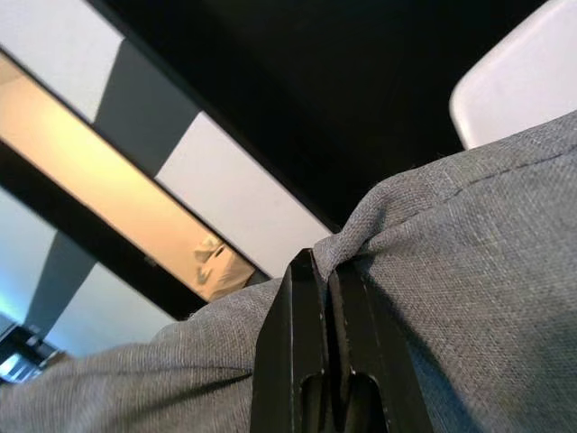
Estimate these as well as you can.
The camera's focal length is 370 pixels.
Question: What distance separates the spot at x=222, y=418 from the grey fabric located at x=468, y=271? No need to be exact. Don't use digits.
Answer: Seventy-seven millimetres.

Question: Please tell me the depth of the grey fabric located at x=468, y=271 as seen from the camera. No need to be exact. Don't use digits.
Answer: Eighty-nine millimetres.

Question: Report the depth value at the spot at x=22, y=417. No need to be exact. Don't use digits.
Answer: One hundred seven millimetres.

Question: What's the extra depth of the spot at x=215, y=225 beyond the spot at x=284, y=342? No need to be exact. Don't use digits.
Answer: One thousand twenty-nine millimetres.

Question: What is the true 3D distance from the spot at x=22, y=417 to the spot at x=110, y=369? No need to be exact. Don't use digits.
Answer: Twenty-eight millimetres.

Question: What depth would a depth sensor at the camera report for the spot at x=296, y=309? No need to be exact. Don't use digits.
Answer: Eighty-two millimetres.

